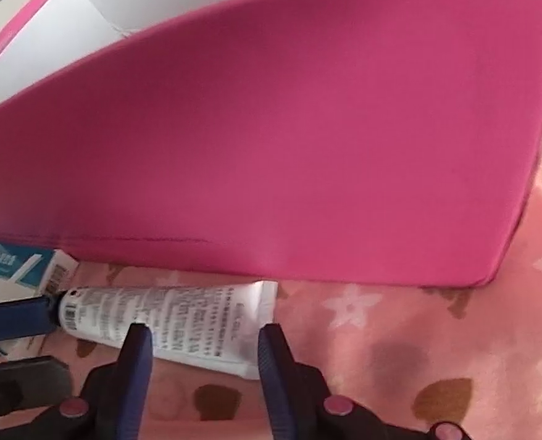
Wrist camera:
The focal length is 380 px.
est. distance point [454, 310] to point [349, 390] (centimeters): 4.3
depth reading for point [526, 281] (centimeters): 10.4
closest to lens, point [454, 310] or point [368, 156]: point [368, 156]
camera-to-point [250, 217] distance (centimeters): 10.6
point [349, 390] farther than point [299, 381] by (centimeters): 2.3
